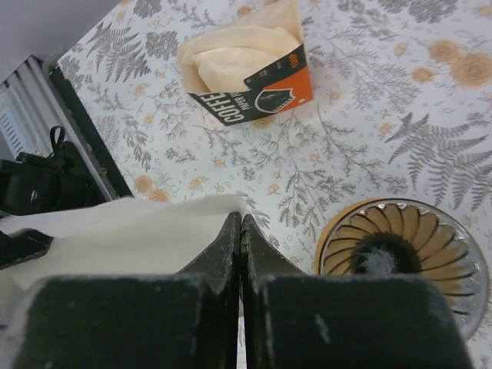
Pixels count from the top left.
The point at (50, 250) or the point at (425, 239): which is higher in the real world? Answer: The point at (50, 250).
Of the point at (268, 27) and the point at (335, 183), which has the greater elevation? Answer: The point at (268, 27).
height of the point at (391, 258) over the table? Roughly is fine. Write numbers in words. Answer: Ten centimetres.
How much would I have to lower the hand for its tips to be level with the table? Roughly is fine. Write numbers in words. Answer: Twenty-six centimetres.
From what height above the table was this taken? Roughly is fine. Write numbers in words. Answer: Forty centimetres.
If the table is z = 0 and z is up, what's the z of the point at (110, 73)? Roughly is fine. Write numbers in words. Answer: Zero centimetres.
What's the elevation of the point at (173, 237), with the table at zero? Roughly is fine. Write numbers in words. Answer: Twenty-six centimetres.
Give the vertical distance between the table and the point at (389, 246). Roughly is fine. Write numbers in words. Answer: Ten centimetres.
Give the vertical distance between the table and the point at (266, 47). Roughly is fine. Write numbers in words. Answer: Nine centimetres.
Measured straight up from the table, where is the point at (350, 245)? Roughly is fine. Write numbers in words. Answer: Eleven centimetres.
